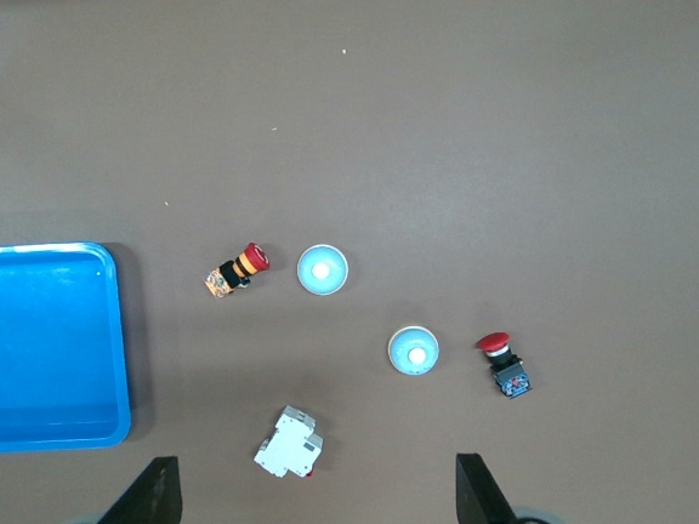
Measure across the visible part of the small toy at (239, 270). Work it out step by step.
Physical size ≈ 8.2 cm
Opposite edges: (210, 292), (263, 253)
Size in the image = √((263 - 210)² + (292 - 253)²) = 66 px
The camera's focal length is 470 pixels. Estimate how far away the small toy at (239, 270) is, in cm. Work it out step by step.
Depth = focal length × physical size / size in the image = 470 × 8.2 / 66 = 58.4 cm
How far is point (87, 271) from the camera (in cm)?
60.3
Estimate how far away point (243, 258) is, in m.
0.57
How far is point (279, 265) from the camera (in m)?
0.60
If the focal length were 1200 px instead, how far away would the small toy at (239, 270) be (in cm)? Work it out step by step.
Depth = focal length × physical size / size in the image = 1200 × 8.2 / 66 = 149.1 cm
